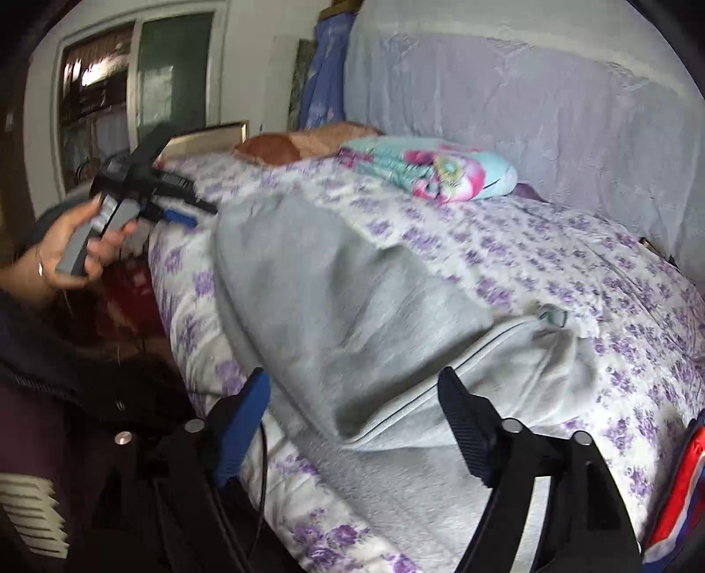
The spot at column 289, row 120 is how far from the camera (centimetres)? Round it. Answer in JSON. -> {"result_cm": 155}
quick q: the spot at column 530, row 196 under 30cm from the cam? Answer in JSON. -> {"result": false}
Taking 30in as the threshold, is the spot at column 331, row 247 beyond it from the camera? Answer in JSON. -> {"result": false}
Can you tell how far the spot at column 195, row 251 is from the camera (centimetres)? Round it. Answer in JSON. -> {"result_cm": 34}
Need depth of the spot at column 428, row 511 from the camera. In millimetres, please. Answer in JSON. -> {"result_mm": 140}
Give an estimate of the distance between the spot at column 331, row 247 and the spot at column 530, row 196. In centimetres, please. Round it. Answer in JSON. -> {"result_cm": 76}
